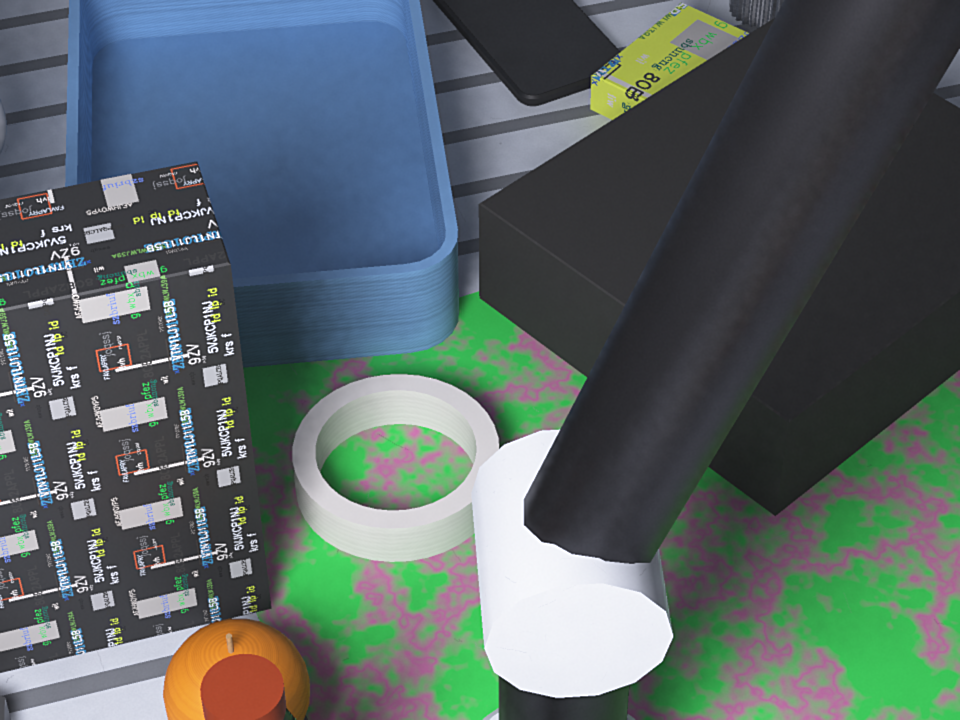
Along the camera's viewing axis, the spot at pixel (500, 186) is 1187 millimeters out.
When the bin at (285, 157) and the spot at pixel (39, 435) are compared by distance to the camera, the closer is the spot at pixel (39, 435).
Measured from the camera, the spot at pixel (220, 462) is 906 millimeters away.
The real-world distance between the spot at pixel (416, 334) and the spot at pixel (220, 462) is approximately 207 millimeters.
